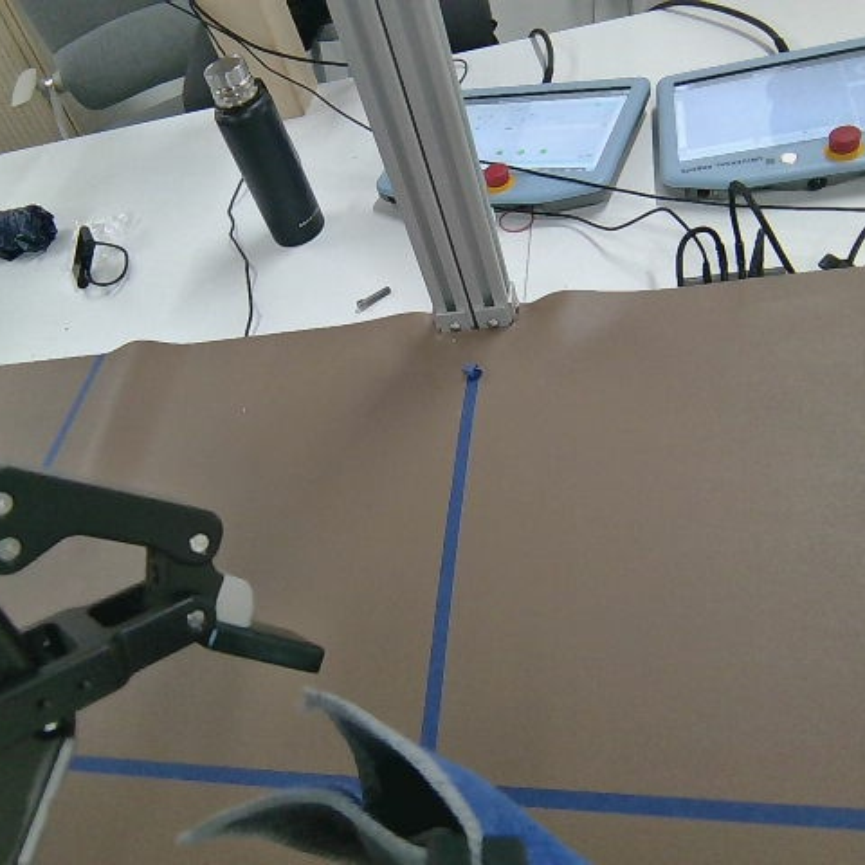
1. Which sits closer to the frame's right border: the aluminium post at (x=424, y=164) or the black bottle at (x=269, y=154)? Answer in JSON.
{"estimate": "the aluminium post"}
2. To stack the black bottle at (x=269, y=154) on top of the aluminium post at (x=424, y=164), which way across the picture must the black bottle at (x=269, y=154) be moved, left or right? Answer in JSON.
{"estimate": "right"}
